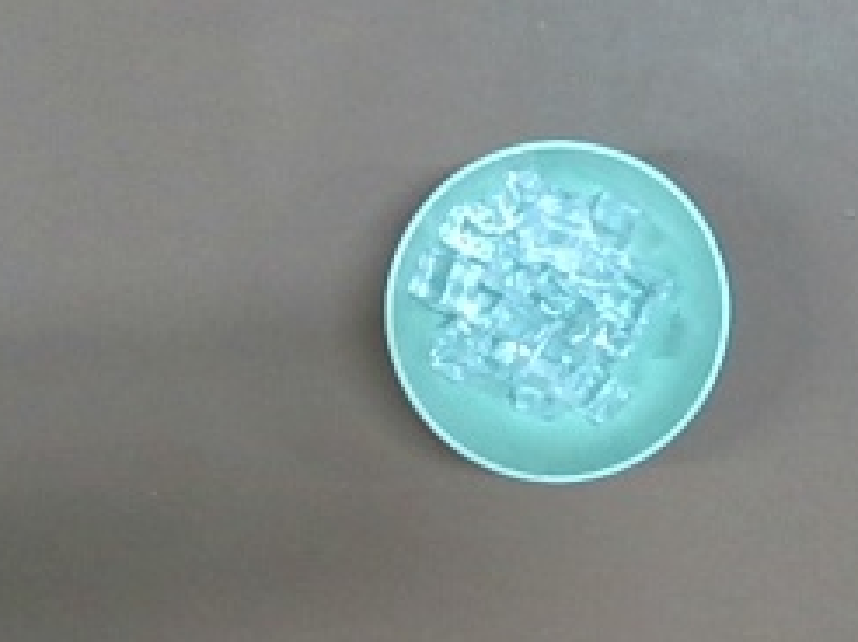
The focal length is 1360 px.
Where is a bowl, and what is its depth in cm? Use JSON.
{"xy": [671, 368], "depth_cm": 55.9}
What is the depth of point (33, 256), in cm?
57.7
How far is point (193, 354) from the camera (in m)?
0.584
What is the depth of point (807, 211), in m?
0.574
